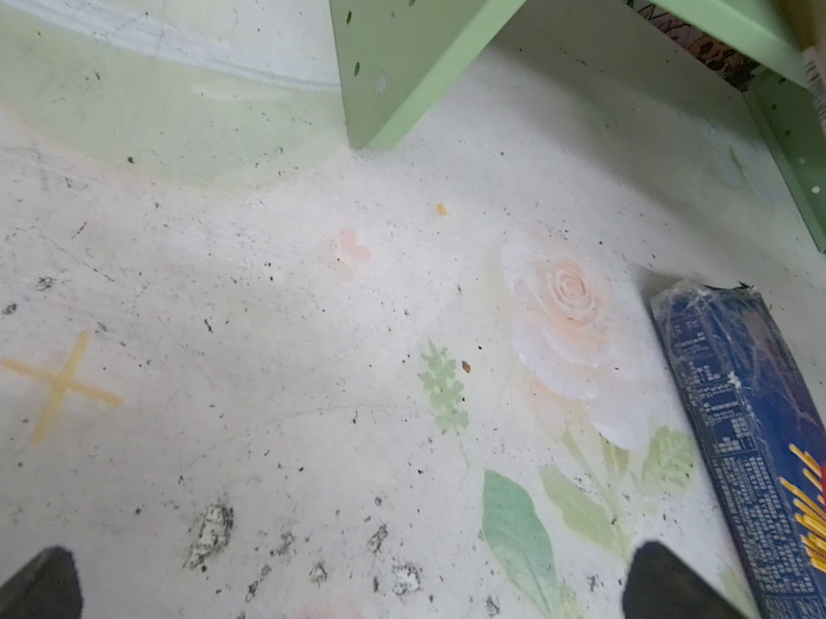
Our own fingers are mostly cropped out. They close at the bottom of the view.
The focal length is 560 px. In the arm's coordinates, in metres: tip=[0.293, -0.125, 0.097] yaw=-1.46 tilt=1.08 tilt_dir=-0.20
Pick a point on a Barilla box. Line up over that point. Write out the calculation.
Barilla box: pixel (808, 552)
Where the gripper would land: (199, 599)
Error right in the image ≈ 0.270 m
Error up in the image ≈ 0.017 m
Image right, in the arm's axes = (cos(yaw), sin(yaw)) = (cos(-1.46), sin(-1.46)) = (0.111, -0.994)
Image up, in the arm's axes = (-sin(yaw), cos(yaw)) = (0.994, 0.111)
Move = error right * image right + error up * image up = 0.270 * (0.111, -0.994) + 0.017 * (0.994, 0.111) = (0.047, -0.266) m
New position = tip + move = (0.293, -0.125) + (0.047, -0.266) = (0.340, -0.391) m
Length of the move = sqrt(0.047^2 + (-0.266)^2) = 0.270 m
Lined up to begin with (within 0.02 m)? 0.270 >= 0.02, so no
